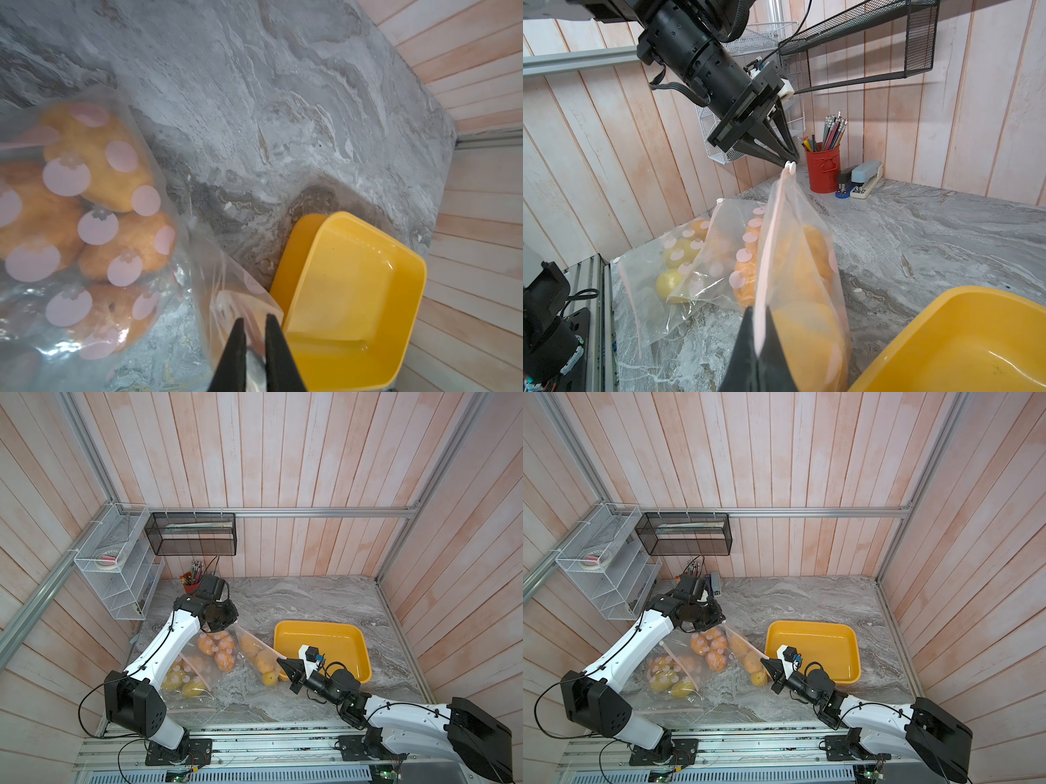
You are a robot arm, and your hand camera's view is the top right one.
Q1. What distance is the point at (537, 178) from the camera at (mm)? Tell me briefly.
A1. Seen from the camera, the point at (537, 178) lies at a depth of 450 mm.

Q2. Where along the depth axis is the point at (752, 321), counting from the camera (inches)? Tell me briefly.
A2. The range from the camera to the point at (752, 321) is 3.2 in.

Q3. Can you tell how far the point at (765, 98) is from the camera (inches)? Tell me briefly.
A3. From the lens, the point at (765, 98) is about 9.2 in away.

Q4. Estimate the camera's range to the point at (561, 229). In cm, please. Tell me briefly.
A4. From the lens, the point at (561, 229) is about 49.6 cm away.

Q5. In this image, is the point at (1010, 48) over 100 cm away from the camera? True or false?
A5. False.

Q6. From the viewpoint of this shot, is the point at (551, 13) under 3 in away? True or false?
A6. False.

